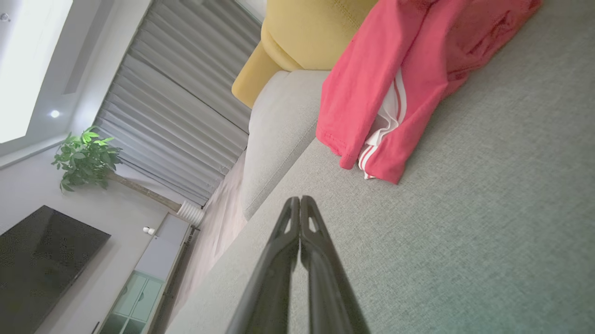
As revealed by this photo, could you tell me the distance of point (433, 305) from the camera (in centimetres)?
13.9

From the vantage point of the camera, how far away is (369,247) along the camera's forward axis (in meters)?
0.194

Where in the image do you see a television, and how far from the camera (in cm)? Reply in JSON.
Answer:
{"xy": [42, 260], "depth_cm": 195.7}

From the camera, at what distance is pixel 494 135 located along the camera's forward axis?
0.522 ft

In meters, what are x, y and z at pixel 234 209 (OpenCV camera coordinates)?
(-0.620, 0.240, 2.247)

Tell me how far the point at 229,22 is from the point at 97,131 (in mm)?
2541

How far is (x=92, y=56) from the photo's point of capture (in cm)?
289.9

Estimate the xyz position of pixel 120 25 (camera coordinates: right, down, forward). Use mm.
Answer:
(-2303, -2090, 2858)

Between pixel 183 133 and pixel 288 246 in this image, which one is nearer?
pixel 288 246

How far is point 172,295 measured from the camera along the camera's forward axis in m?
2.528

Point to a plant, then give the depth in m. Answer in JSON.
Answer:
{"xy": [84, 158], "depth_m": 2.813}

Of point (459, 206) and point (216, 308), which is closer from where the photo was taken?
point (459, 206)

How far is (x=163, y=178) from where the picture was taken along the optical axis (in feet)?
13.073

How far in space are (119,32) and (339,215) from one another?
13.486 ft

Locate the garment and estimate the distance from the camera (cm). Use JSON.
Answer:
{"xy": [395, 79], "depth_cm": 21.1}

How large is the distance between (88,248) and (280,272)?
3.179 metres

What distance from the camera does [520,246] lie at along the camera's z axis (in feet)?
0.397

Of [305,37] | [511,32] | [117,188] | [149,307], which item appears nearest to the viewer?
[511,32]

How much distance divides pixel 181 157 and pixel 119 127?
38.93 inches

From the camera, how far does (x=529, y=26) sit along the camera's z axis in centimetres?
17.9
